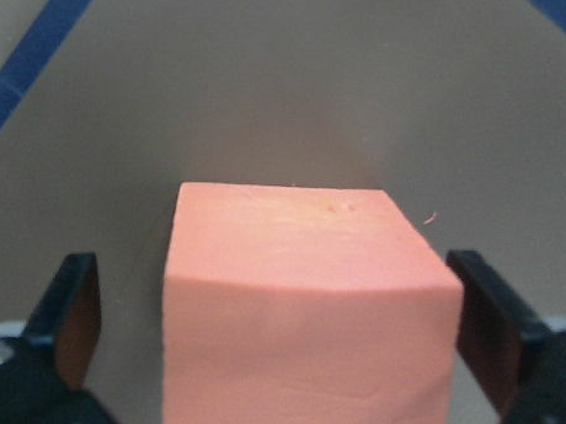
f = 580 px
**What is the fingertip distance to the orange block seen at 311,309? (Unit: cm)**
Looks like 4.0cm.

